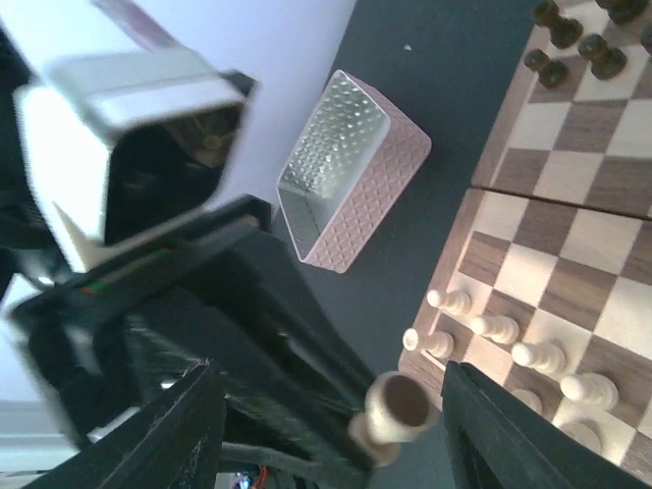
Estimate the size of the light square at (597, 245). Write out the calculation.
True size ≈ 2.7 cm
Edges: (591, 266), (608, 214)
Apparent size = √((608 − 591)² + (266 − 214)²) = 55 px
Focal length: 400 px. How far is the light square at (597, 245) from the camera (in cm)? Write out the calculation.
Depth = focal length × true size / apparent size = 400 × 2.7 / 55 = 19.6 cm
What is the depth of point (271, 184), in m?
0.708
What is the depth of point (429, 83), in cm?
39.1
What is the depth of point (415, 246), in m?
0.349
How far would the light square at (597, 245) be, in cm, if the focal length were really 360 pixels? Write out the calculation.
Depth = focal length × true size / apparent size = 360 × 2.7 / 55 = 17.7 cm
